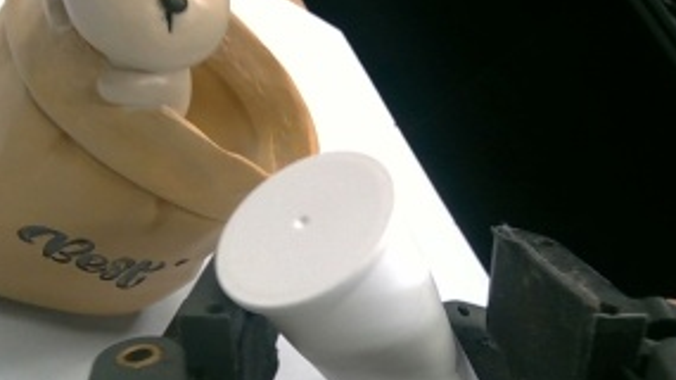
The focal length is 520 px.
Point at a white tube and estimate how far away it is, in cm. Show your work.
Pixel: (319, 260)
Opposite edges: (285, 336), (428, 273)
Span in the image = √((428 - 285)² + (336 - 273)²) = 156 px
Actual span ≈ 2.5 cm
Distance = focal length × actual span / span in the image = 520 × 2.5 / 156 = 8.3 cm
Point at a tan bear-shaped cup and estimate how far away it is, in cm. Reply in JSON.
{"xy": [81, 146], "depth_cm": 10.0}
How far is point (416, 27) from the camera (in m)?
1.138
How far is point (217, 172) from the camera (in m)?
0.111
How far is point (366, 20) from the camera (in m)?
1.192
